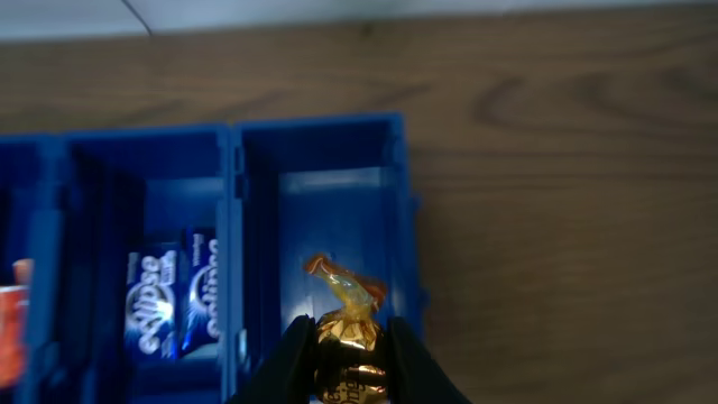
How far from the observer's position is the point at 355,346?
0.082 metres

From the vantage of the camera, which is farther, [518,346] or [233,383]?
[518,346]

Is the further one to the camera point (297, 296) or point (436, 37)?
point (436, 37)

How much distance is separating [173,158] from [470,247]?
21.8 centimetres

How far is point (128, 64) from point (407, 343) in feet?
1.107

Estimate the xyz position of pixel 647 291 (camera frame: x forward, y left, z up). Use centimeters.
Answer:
(27.2, -21.7, -6.4)

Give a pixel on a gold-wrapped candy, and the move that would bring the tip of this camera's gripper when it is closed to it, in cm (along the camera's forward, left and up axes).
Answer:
[344,326], offset (-1.5, 0.3, 0.3)

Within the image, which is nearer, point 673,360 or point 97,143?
point 97,143

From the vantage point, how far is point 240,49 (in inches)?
12.19

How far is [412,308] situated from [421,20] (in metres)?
0.252

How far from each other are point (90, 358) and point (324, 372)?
0.661ft

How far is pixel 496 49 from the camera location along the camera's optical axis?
1.029 ft

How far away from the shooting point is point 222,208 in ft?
0.644

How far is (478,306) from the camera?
0.879ft

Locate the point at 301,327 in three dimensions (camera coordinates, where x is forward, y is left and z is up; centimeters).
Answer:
(8.6, 1.3, -2.8)

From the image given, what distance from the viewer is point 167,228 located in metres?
0.268

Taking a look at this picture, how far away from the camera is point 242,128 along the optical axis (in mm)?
209

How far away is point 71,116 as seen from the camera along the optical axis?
29.4cm
